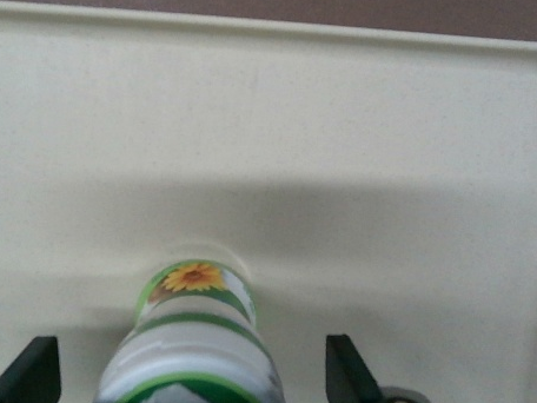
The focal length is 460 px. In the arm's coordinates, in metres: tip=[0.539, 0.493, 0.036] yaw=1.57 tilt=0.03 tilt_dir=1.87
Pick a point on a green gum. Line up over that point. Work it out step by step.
Green gum: pixel (192, 371)
Spot straight below the gripper: (194, 339)
Gap right in the picture ≈ 0.001 m
Gap up in the picture ≈ 0.012 m (measured parallel to the ground, though from here the point appears below the landing spot)
Picture right, in the arm's axes = (cos(yaw), sin(yaw)) = (cos(1.57), sin(1.57)) = (0.001, 1.000)
Picture up, in the arm's axes = (-sin(yaw), cos(yaw)) = (-1.000, 0.001)
Move = gap right · picture right + gap up · picture up = 0.001 · (0.001, 1.000) + 0.012 · (-1.000, 0.001) = (-0.012, 0.001) m
Target = tip + move = (0.539, 0.493) + (-0.012, 0.001) = (0.527, 0.494) m
Length of the move = √((-0.012)² + 0.001²) = 0.012 m
Already lined up (within 0.02 m)? 0.012 < 0.02, so yes
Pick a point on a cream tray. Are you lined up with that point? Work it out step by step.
Cream tray: pixel (19, 136)
Spot straight below the gripper: (194, 339)
Gap right in the picture ≈ -0.071 m
Gap up in the picture ≈ 0.071 m
Picture right, in the arm's axes = (cos(yaw), sin(yaw)) = (cos(1.57), sin(1.57)) = (0.001, 1.000)
Picture up, in the arm's axes = (-sin(yaw), cos(yaw)) = (-1.000, 0.001)
Move = gap right · picture right + gap up · picture up = -0.071 · (0.001, 1.000) + 0.071 · (-1.000, 0.001) = (-0.071, -0.071) m
Target = tip + move = (0.539, 0.493) + (-0.071, -0.071) = (0.468, 0.422) m
Length of the move = √((-0.071)² + (-0.071)²) = 0.100 m
Lined up (within 0.02 m)? 0.100 ≥ 0.02, so no
